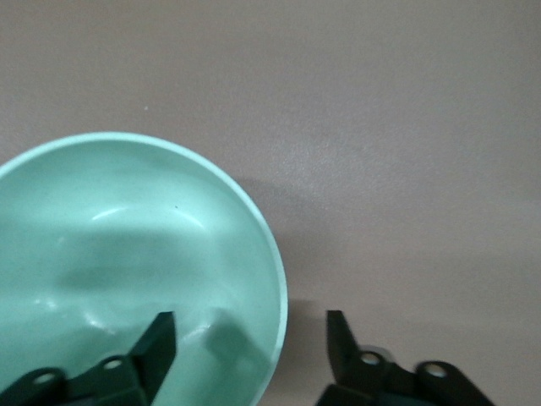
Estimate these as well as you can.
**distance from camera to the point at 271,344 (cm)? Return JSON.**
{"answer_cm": 14}

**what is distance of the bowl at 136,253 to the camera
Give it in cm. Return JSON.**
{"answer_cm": 17}

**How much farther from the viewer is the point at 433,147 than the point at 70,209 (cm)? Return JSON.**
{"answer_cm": 3}

